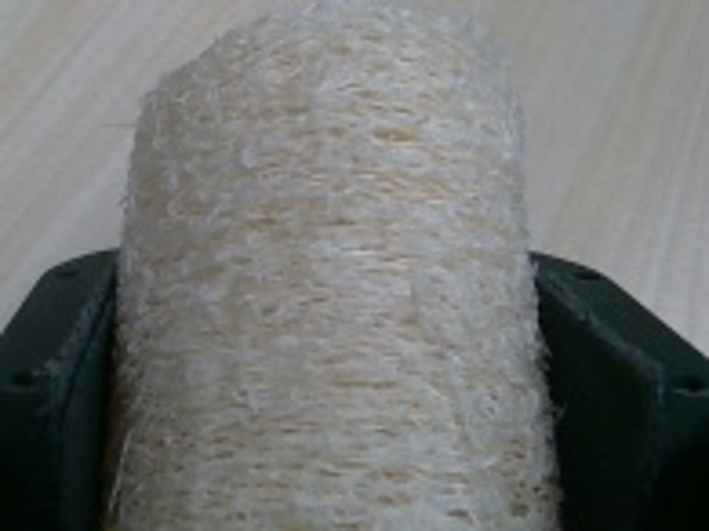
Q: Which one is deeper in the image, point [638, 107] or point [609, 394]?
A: point [638, 107]
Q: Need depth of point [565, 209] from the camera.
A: 0.162 metres
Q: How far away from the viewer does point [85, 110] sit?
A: 0.154 metres
